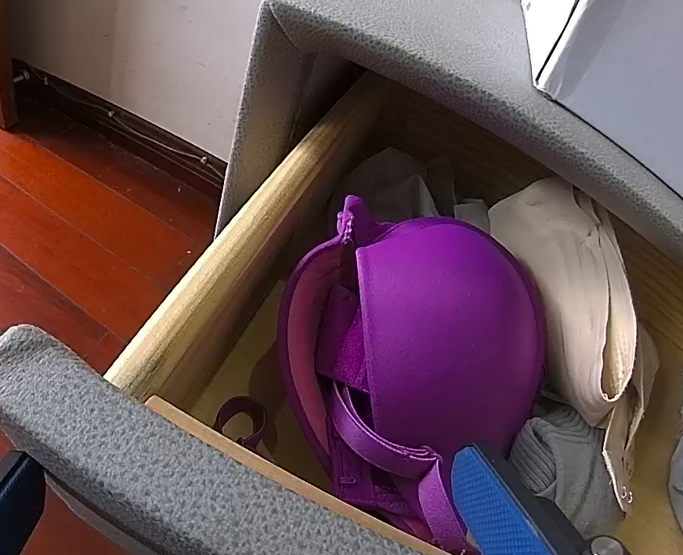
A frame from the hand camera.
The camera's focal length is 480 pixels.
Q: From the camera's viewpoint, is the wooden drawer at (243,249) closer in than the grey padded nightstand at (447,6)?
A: yep
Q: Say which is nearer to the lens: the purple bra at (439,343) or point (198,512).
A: point (198,512)
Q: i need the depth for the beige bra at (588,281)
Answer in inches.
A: 8.8in
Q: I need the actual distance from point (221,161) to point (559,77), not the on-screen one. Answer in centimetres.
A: 77.4cm
